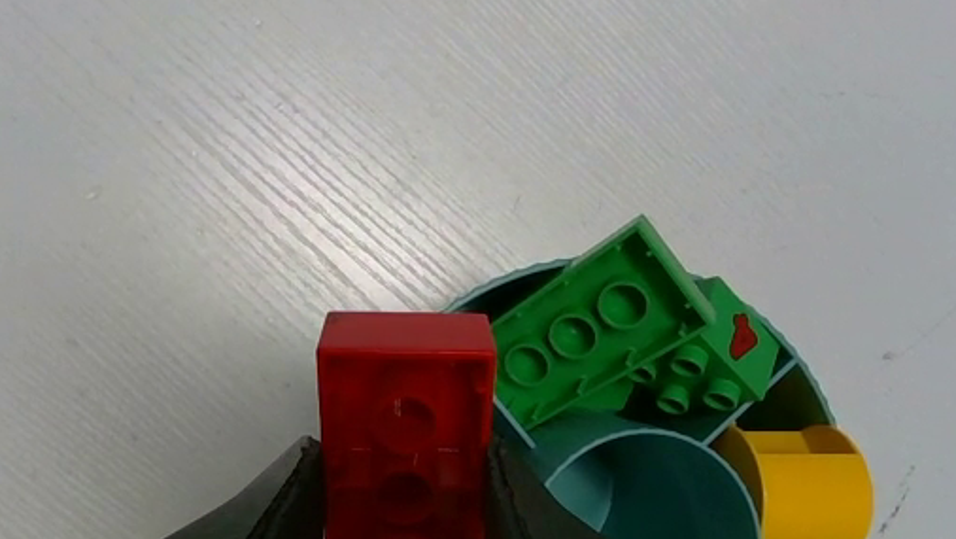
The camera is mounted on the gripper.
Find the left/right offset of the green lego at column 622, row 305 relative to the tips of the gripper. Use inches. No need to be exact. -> Right by 2 inches.
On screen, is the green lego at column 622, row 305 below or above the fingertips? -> Above.
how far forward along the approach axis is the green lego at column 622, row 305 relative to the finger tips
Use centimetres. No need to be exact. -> 5 centimetres.
